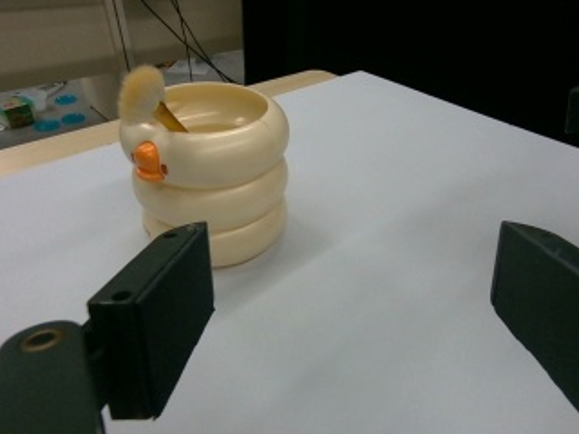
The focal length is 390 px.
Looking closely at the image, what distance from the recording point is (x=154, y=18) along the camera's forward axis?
154.1 cm

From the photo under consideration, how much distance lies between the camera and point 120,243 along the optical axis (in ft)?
0.953

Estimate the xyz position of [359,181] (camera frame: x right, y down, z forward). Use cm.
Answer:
(6.6, -3.3, 36.4)

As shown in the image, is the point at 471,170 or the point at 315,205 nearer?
the point at 315,205

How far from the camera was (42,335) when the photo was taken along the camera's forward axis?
0.066 meters

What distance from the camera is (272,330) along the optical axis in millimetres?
233

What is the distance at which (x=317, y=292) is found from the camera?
257 mm

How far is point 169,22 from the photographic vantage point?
1575 millimetres

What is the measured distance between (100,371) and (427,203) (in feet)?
1.027

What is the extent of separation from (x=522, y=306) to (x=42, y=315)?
25.2 cm

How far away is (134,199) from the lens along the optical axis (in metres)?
0.334

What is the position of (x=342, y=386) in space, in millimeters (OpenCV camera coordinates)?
(29, 90, 205)

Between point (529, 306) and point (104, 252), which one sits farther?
point (104, 252)

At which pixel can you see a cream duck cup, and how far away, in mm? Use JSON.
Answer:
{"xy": [212, 172], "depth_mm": 218}

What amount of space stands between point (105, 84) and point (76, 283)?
1.775 m

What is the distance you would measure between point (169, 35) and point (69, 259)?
156.6 centimetres

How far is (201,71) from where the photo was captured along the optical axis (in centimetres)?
220.0

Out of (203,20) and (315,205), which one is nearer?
(315,205)
